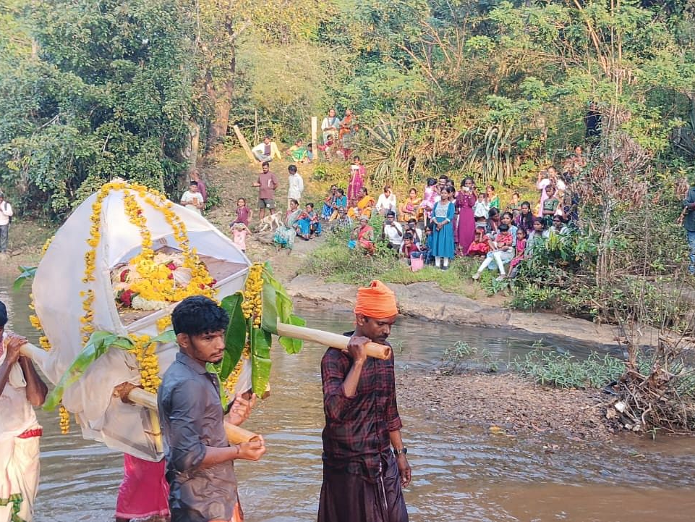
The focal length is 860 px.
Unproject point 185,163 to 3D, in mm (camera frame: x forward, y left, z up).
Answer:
(22935, 4274, 2579)

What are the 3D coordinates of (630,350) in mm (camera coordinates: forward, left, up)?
(8258, -2738, -866)

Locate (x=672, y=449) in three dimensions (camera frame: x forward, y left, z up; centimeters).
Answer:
(754, -287, -167)

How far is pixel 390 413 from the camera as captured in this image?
15.1 feet

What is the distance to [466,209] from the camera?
17031 millimetres

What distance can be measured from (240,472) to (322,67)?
20.7m

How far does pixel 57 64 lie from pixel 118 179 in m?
17.5

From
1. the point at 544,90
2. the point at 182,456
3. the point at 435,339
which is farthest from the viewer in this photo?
the point at 544,90

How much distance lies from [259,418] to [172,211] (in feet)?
12.4

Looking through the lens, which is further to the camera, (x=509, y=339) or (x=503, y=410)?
(x=509, y=339)

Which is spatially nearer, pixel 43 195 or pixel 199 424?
pixel 199 424

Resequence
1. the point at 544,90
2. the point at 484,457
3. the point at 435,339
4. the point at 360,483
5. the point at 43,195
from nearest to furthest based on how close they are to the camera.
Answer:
the point at 360,483
the point at 484,457
the point at 435,339
the point at 544,90
the point at 43,195

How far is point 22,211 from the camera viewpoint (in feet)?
78.2

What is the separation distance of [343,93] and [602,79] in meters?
8.61

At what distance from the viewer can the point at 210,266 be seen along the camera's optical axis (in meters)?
5.23

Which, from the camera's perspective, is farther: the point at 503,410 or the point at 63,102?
the point at 63,102

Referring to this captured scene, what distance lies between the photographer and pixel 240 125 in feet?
87.3

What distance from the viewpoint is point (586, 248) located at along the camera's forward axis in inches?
510

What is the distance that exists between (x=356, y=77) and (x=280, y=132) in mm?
3378

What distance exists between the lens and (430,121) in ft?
73.3

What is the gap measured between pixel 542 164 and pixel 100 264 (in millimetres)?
16968

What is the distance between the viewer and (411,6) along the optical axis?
23.9 metres

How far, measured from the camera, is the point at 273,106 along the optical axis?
86.2 feet
